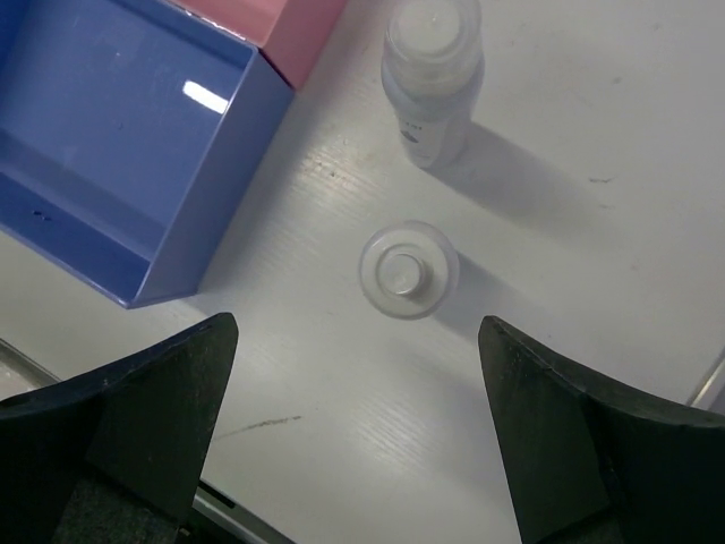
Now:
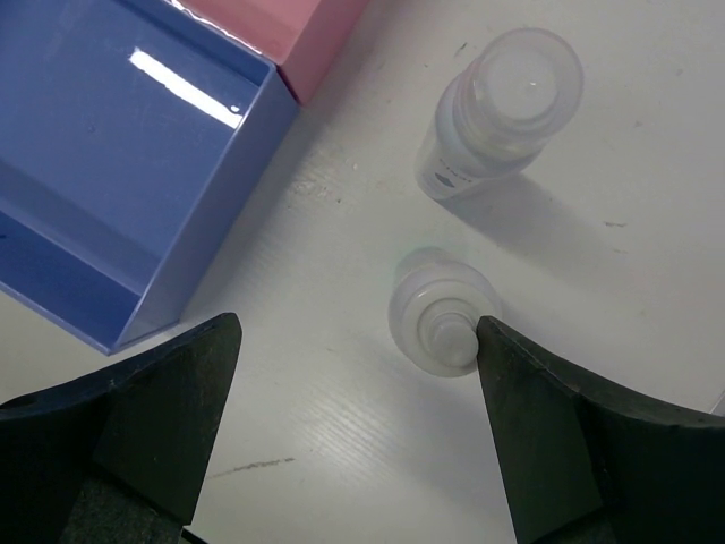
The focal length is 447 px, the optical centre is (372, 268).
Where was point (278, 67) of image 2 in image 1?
[260, 50]
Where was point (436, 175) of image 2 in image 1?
[403, 133]
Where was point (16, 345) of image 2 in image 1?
[64, 317]
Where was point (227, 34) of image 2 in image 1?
[215, 25]
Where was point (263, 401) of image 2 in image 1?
[272, 363]
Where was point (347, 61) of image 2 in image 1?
[335, 48]
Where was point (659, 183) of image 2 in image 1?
[643, 137]
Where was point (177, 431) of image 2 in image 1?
on the gripper
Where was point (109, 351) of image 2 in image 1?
[128, 306]
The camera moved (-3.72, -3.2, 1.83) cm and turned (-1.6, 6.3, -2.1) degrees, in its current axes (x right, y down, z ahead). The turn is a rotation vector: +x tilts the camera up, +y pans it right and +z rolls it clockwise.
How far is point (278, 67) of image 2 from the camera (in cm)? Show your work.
Match in image 1: (260, 50)
Lens distortion: small
Corrected for the turn = (260, 50) rotated by (1.6, -6.3, 2.1) degrees = (213, 21)
Disparity in x = 213 - 278 = -65 px
Pixels from centre = 213 - 372 = -159 px
Depth = (focal length * move right - pixels from centre * move ahead) / disparity = (447 * (-3.72) - (-159) * 1.83) / (-65) = (-1662.84 - (-290.97)) / (-65) = -1371.87 / (-65) = 21.1 cm
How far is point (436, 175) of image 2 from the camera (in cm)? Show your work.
Match in image 1: (403, 133)
Lens distortion: small
Corrected for the turn = (403, 133) rotated by (1.6, -6.3, 2.1) degrees = (359, 120)
Disparity in x = 359 - 436 = -77 px
Pixels from centre = 359 - 372 = -13 px
Depth = (focal length * move right - pixels from centre * move ahead) / disparity = (447 * (-3.72) - (-13) * 1.83) / (-77) = (-1662.84 - (-23.79)) / (-77) = -1639.05 / (-77) = 21.3 cm
